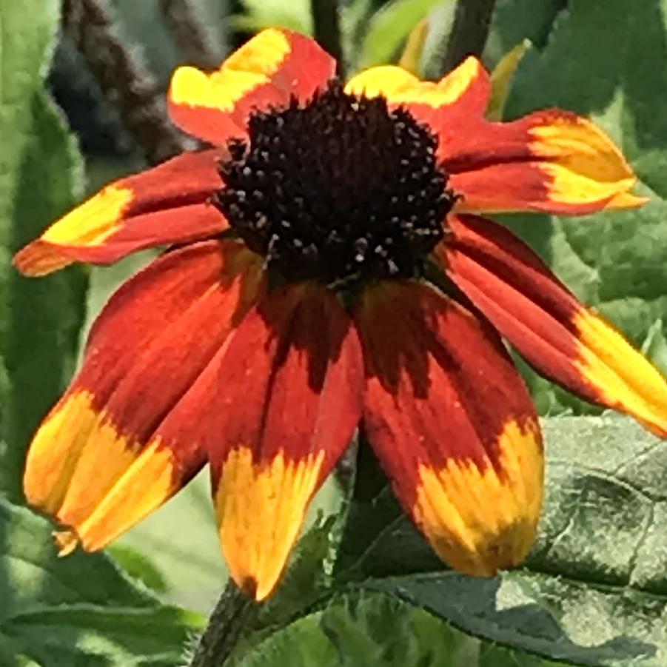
The 3D distance between the flower disc floret seen at (337, 188) and the red petal with yellow tip seen at (273, 424) comes to 16 millimetres.
The true width of the flower disc floret is 14 millimetres.
The range from the camera to the red petal with yellow tip seen at (273, 424) is 161 millimetres.
